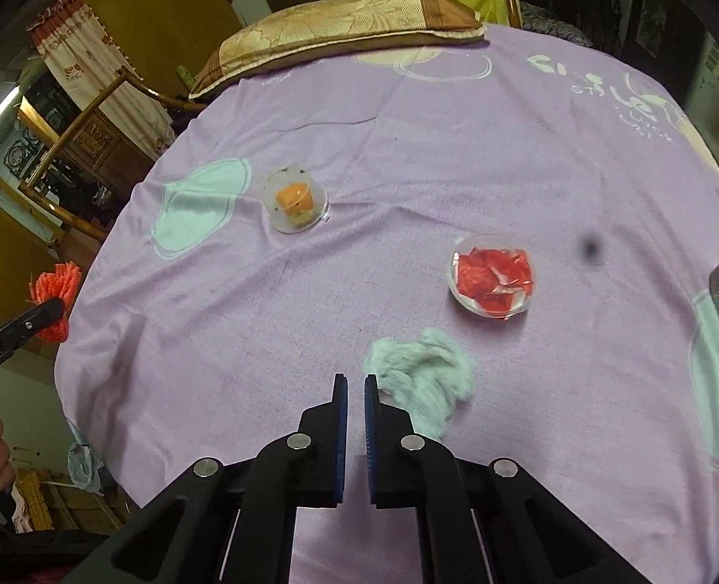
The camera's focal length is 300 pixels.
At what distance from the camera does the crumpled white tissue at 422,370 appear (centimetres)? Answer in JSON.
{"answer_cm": 15.8}

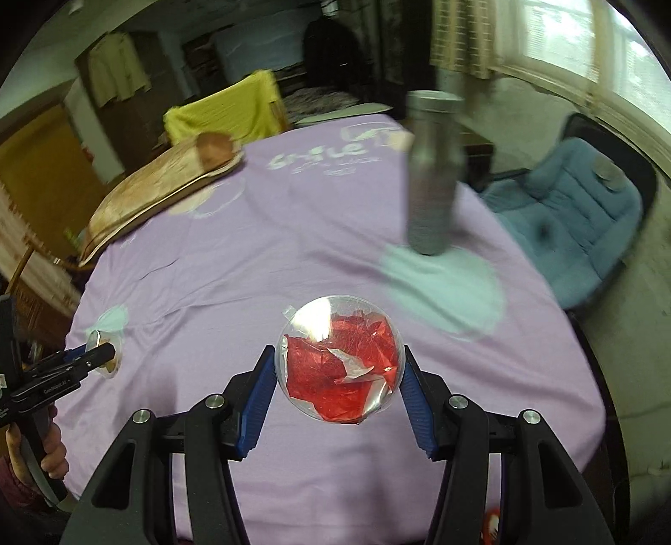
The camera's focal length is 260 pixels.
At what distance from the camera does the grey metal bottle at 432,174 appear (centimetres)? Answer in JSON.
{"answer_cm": 26.0}

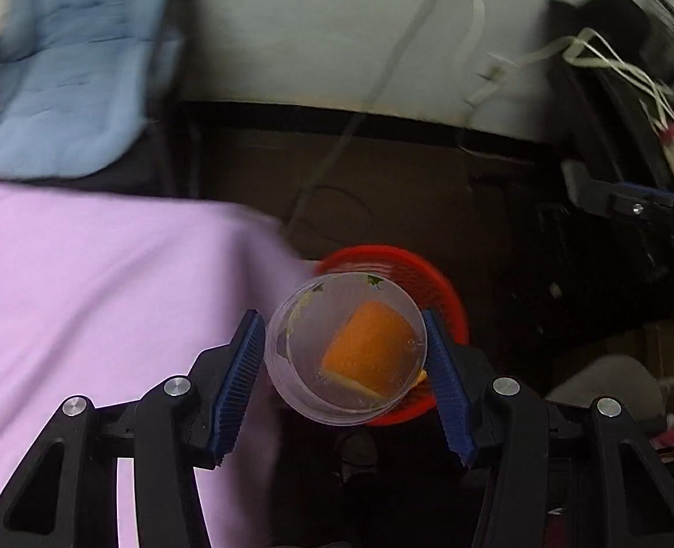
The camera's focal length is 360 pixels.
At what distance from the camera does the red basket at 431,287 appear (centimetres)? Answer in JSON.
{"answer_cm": 44.2}

